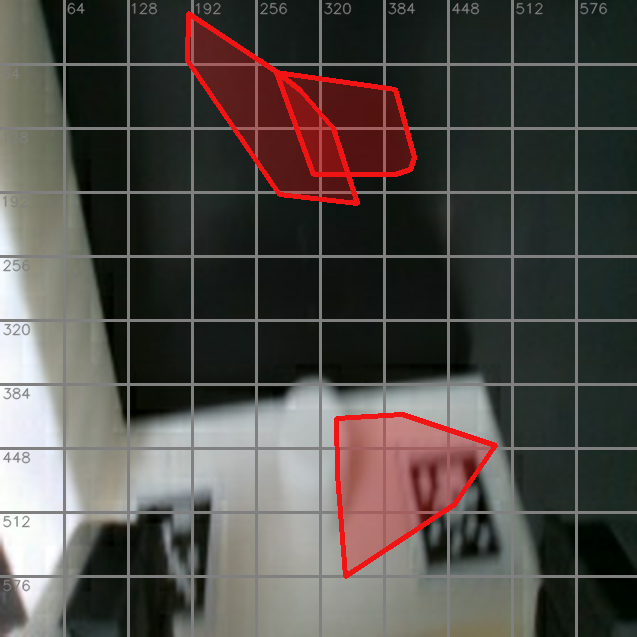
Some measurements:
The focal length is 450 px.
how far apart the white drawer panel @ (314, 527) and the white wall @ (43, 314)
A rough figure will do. around 7 centimeters
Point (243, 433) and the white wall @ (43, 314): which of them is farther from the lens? point (243, 433)
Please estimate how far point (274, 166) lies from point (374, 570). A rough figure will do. around 6 centimeters
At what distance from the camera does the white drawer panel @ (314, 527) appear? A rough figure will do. around 12 centimeters
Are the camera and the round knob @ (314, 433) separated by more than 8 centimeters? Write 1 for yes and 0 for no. 1
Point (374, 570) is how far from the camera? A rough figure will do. around 11 centimeters
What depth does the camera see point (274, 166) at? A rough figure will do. around 12 centimeters
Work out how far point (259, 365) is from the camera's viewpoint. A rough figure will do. around 14 centimeters
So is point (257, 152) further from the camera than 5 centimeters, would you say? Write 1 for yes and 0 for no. 1
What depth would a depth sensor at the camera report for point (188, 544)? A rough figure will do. around 12 centimeters
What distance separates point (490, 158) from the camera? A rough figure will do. around 12 centimeters
